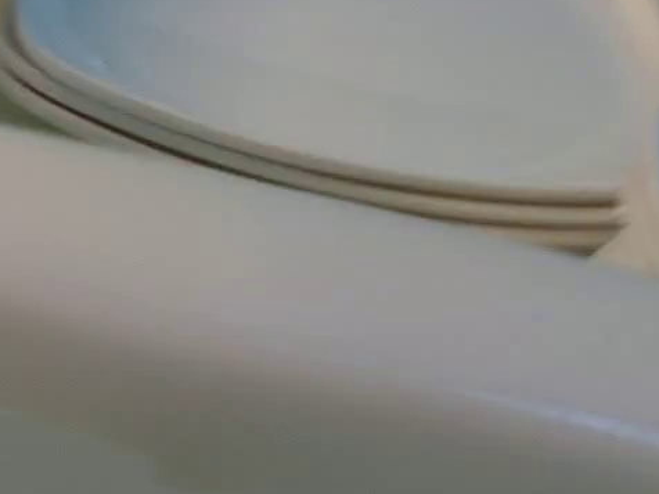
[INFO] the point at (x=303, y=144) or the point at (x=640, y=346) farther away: the point at (x=303, y=144)
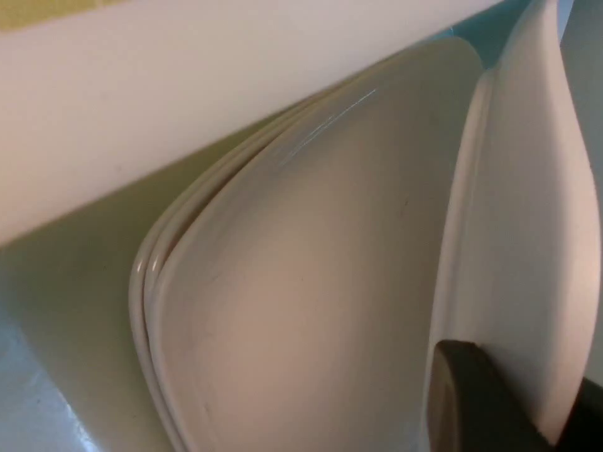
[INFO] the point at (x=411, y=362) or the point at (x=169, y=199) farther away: the point at (x=411, y=362)
